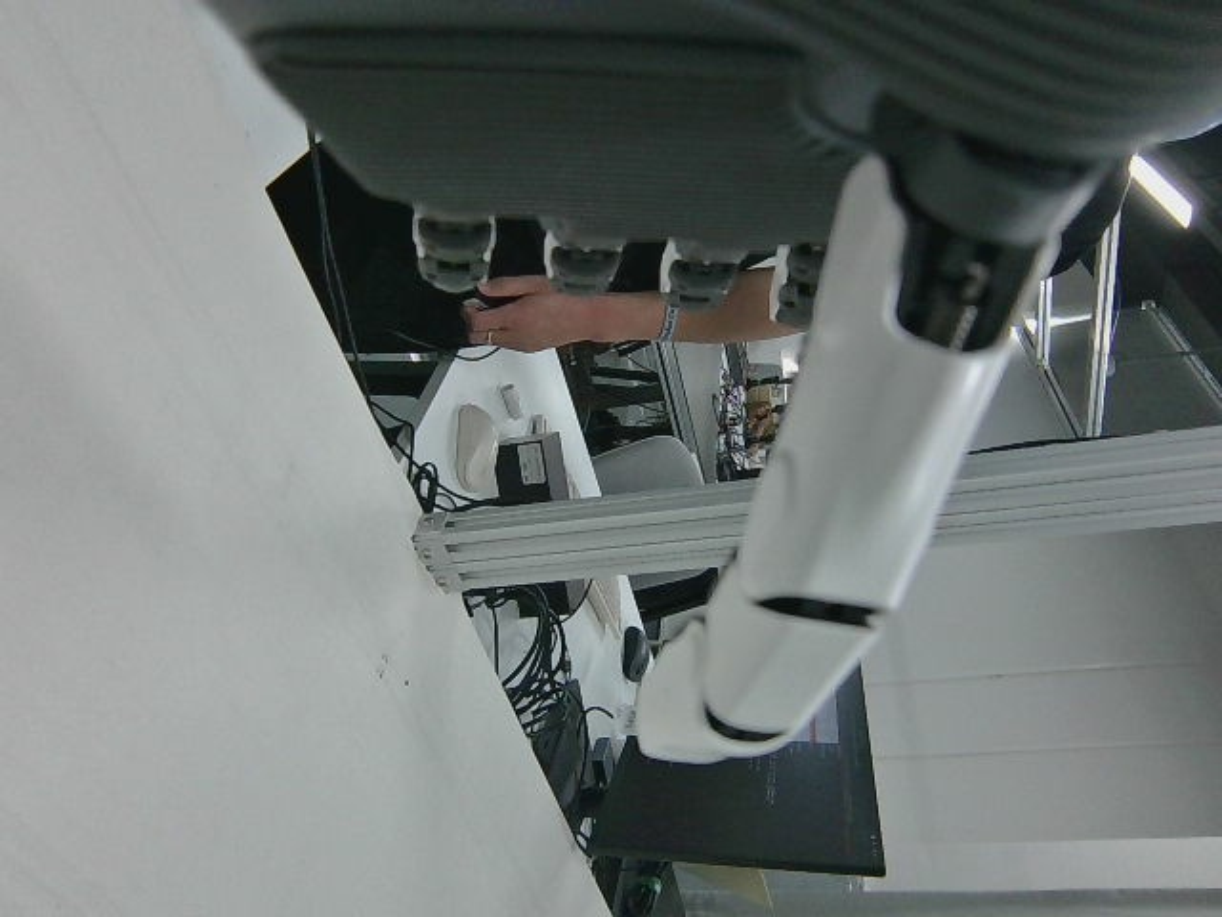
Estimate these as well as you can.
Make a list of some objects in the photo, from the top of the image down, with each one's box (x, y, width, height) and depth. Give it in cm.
white computer mouse: [454, 403, 44, 88], 105.0 cm
black computer monitor: [592, 671, 292, 206], 103.7 cm

